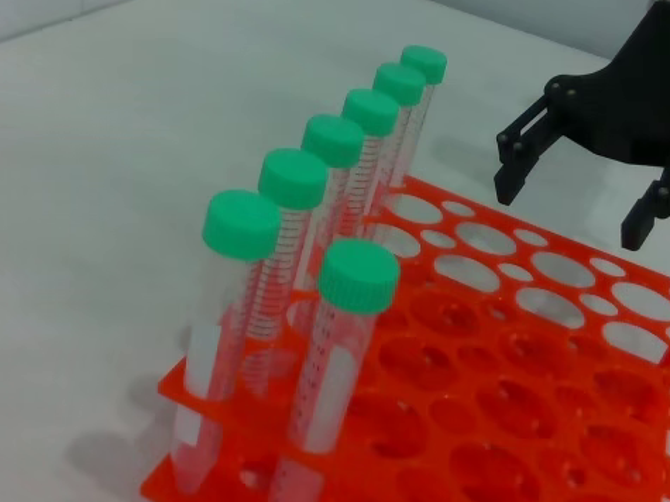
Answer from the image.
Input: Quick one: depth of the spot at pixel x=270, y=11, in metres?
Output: Looks like 0.753 metres.
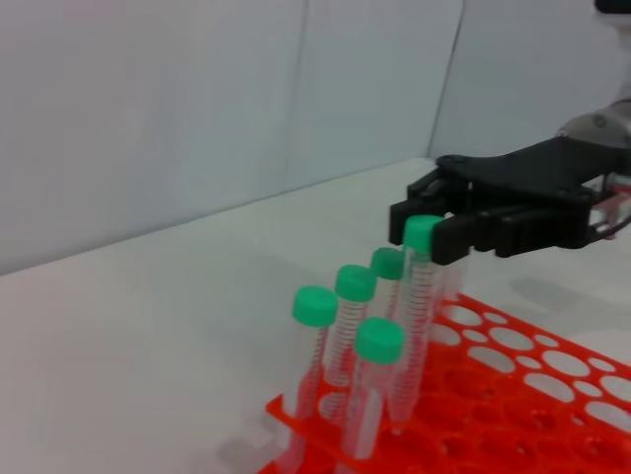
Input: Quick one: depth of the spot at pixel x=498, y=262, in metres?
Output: Looks like 0.654 metres.
